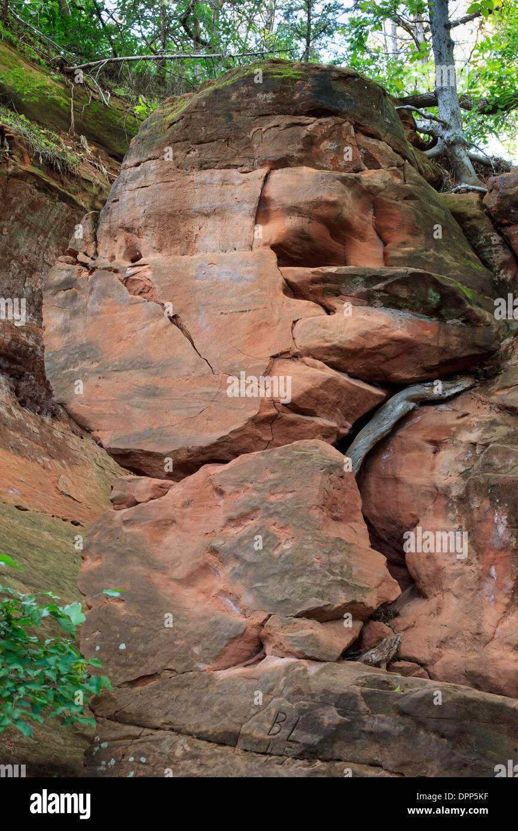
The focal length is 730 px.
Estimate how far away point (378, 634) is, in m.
6.250
